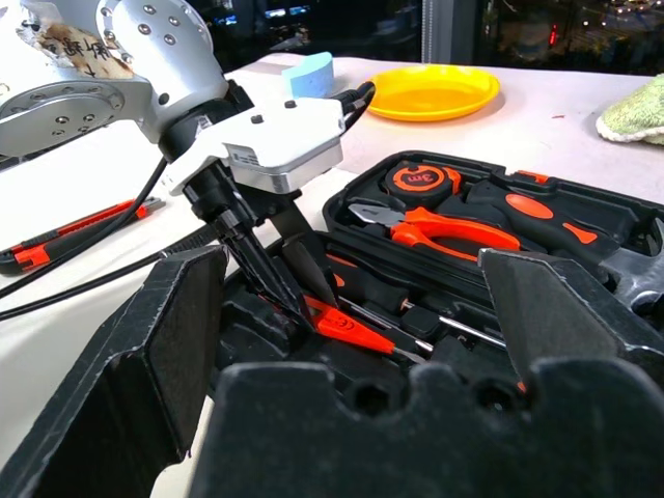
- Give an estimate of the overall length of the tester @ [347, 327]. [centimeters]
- 5.2 cm
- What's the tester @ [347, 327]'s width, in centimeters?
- 1.5 cm
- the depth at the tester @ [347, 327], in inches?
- 9.3 in
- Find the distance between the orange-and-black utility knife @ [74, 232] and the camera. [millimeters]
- 372 mm
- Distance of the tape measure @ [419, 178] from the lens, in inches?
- 13.4 in
